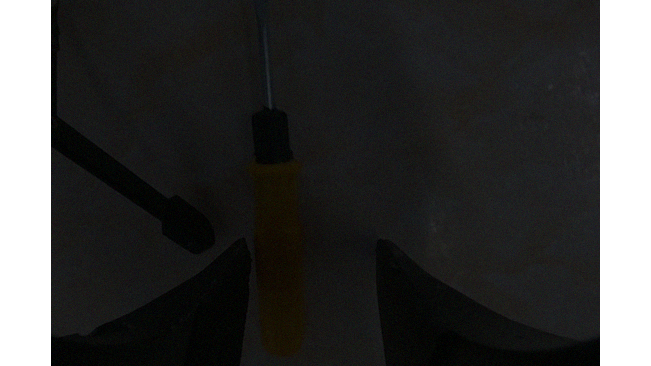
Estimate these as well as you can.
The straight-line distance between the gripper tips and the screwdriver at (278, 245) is 0.6 inches.
